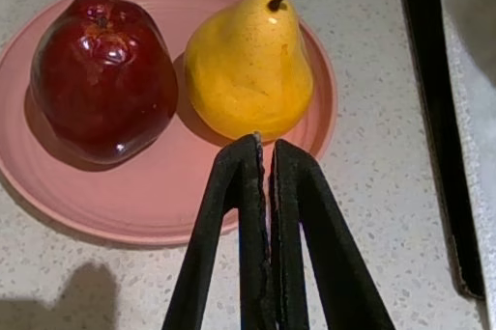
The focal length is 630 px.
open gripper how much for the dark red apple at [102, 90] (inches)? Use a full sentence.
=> A grasp on the dark red apple at [102, 90] requires a jaw opening of about 2.8 inches.
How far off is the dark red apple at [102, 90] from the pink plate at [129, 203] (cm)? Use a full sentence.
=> distance from the pink plate at [129, 203] to the dark red apple at [102, 90] is roughly 6.6 centimetres
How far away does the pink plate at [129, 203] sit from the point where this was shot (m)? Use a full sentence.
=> From where the picture was taken, the pink plate at [129, 203] is about 0.323 metres away.
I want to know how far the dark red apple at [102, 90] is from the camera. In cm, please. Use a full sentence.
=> The distance between the lens and the dark red apple at [102, 90] is 28.2 centimetres.
